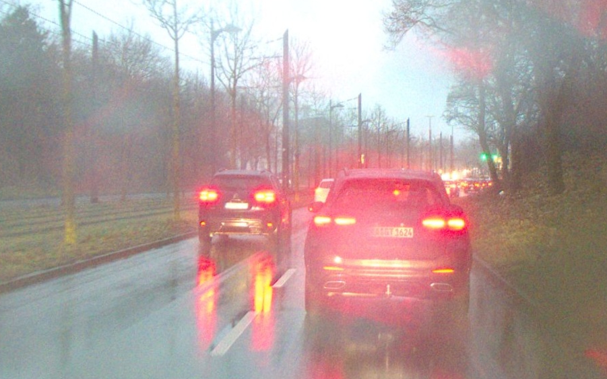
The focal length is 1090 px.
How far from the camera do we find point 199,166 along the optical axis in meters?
24.1

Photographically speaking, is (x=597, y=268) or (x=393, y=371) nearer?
(x=393, y=371)

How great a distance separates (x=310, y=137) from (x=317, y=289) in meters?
1.50

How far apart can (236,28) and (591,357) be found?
33.0m

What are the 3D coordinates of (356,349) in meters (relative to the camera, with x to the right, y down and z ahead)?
(0.55, 1.55, 11.09)

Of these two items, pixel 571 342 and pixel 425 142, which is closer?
pixel 571 342

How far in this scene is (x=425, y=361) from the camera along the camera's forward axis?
434 inches

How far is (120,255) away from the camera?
20137 mm

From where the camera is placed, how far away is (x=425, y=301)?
36.6ft

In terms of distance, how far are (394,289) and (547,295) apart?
9.15 ft

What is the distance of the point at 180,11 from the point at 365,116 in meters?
21.5

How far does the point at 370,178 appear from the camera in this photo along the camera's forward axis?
11192 mm

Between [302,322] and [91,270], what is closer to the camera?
[302,322]

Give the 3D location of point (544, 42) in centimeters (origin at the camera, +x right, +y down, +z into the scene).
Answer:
(592, -345, 2629)

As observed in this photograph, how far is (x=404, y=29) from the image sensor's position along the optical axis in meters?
39.2

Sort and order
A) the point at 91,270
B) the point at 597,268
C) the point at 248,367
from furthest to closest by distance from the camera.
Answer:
the point at 91,270 > the point at 597,268 > the point at 248,367

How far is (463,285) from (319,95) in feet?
7.82

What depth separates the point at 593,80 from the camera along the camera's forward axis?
1159 inches

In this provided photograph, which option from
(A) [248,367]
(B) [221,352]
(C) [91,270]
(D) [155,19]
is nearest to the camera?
(B) [221,352]

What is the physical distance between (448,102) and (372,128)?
2.69ft

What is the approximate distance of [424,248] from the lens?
1116 centimetres

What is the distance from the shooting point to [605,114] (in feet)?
106

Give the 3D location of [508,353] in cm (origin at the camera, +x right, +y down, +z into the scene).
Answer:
(211, 161, 1110)
